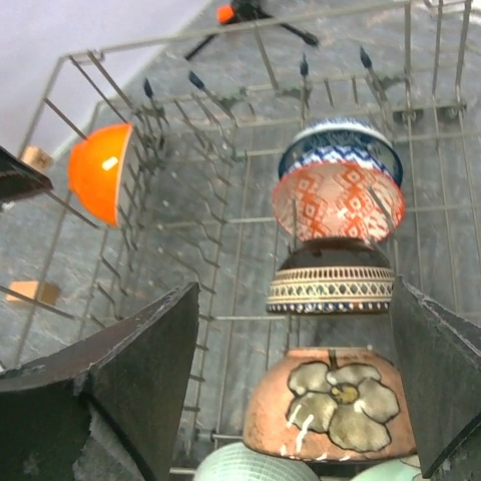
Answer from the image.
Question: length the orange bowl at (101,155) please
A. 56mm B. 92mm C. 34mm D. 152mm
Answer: B.

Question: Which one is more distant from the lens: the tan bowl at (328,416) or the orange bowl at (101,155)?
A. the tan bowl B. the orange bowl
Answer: B.

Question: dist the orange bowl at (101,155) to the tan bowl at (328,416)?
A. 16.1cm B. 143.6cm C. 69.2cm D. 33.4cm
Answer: D.

